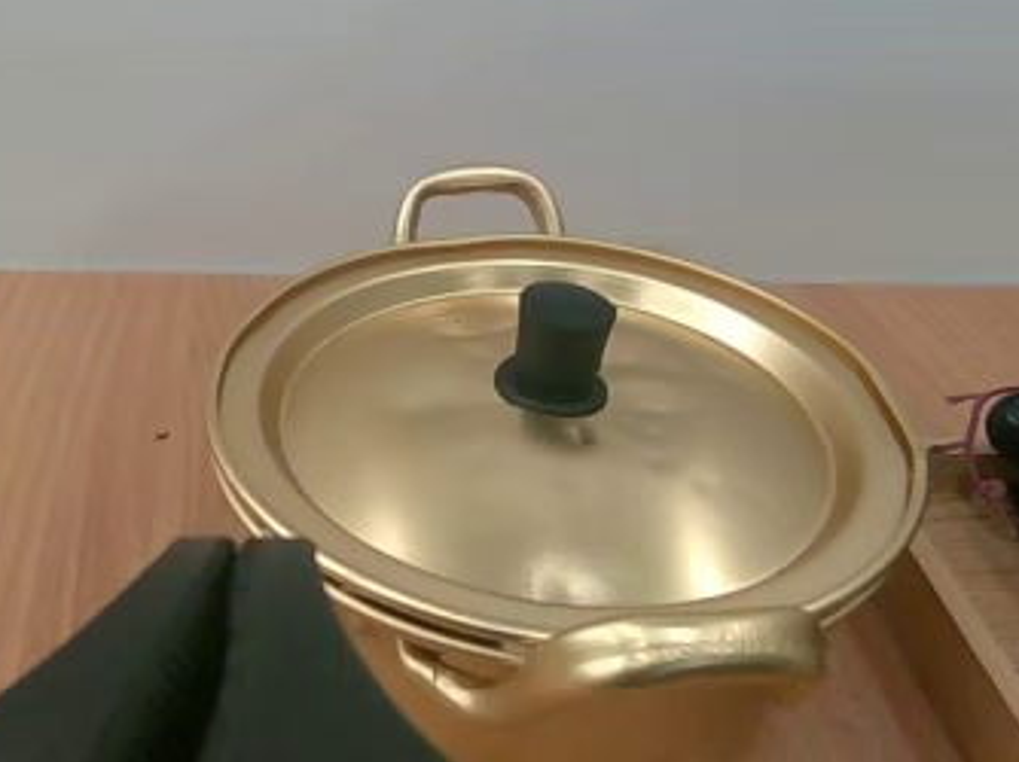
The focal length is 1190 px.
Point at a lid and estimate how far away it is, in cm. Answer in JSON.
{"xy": [541, 434], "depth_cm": 27.2}
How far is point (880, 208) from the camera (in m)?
0.49
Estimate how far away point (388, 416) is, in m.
0.28
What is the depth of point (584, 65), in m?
0.46
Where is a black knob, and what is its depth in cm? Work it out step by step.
Pixel: (568, 321)
Opposite edges: (548, 412), (562, 281)
Span in pixels = √((562 - 548)² + (412 - 281)²) = 132 px
True span ≈ 3.1 cm
Distance from the camera = focal length × true span / span in pixels = 1190 × 3.1 / 132 = 27.9 cm
